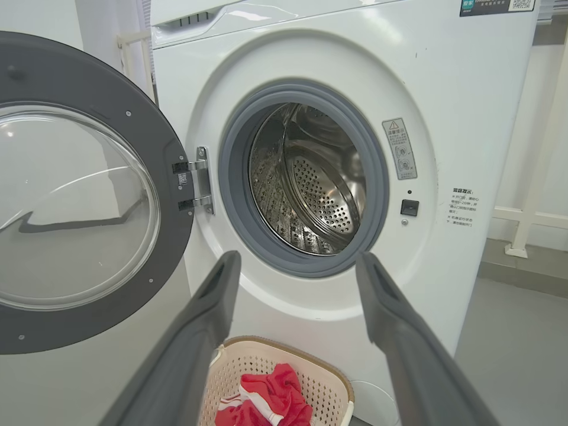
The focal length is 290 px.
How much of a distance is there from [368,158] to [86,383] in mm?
829

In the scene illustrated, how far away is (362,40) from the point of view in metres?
0.372

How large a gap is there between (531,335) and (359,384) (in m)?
0.624

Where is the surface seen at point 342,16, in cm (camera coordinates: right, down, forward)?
(7.3, -24.5, 37.8)

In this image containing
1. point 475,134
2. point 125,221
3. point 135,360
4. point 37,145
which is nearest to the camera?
point 475,134

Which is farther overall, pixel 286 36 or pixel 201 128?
pixel 201 128

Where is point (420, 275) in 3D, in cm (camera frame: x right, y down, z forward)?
(19.2, 8.8, 40.2)

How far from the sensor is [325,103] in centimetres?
43.1

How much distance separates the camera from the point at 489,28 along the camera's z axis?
0.301 metres

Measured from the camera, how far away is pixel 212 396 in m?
0.553

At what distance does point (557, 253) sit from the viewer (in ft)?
3.593

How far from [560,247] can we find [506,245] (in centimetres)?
21.6

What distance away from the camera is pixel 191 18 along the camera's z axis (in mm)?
512

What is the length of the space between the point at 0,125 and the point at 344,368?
0.646m

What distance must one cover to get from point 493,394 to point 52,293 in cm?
90.1

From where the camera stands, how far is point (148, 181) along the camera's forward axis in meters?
0.517

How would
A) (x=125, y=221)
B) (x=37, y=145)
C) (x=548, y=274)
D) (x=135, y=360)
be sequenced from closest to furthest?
(x=37, y=145), (x=125, y=221), (x=135, y=360), (x=548, y=274)

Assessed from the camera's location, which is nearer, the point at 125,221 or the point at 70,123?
the point at 70,123

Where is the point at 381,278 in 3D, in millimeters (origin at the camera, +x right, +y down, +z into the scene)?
(31, 21, 92)

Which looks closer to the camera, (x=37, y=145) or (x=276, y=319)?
(x=37, y=145)

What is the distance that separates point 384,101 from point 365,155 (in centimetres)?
7.2

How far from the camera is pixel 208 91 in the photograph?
21.31 inches

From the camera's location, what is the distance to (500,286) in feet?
3.337
